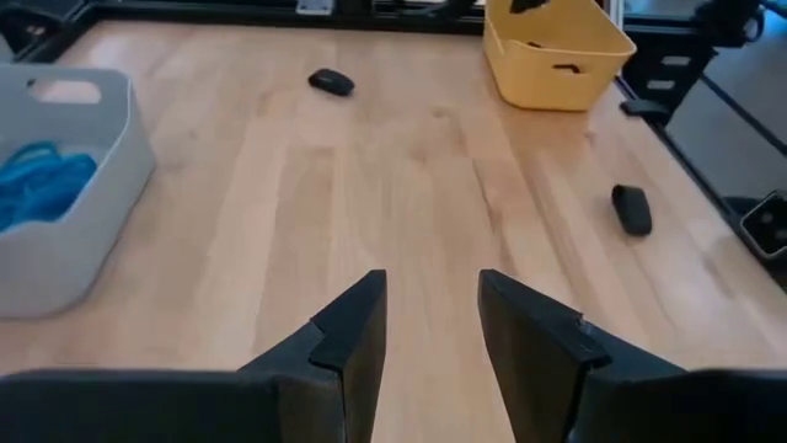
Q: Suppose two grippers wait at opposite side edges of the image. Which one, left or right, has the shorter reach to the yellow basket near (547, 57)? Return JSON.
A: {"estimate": "right"}
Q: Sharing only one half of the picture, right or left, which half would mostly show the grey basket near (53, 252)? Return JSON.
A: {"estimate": "left"}
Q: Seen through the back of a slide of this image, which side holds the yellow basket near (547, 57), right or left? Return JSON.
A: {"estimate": "left"}
